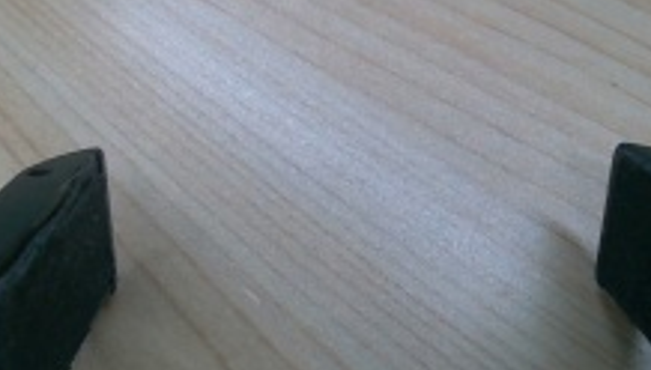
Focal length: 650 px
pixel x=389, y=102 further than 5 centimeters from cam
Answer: Yep
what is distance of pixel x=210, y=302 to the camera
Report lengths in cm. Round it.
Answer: 10
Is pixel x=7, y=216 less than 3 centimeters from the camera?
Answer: Nope
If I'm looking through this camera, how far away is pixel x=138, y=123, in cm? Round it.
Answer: 11
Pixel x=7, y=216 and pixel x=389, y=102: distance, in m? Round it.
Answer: 0.07
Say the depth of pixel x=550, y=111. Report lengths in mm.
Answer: 118
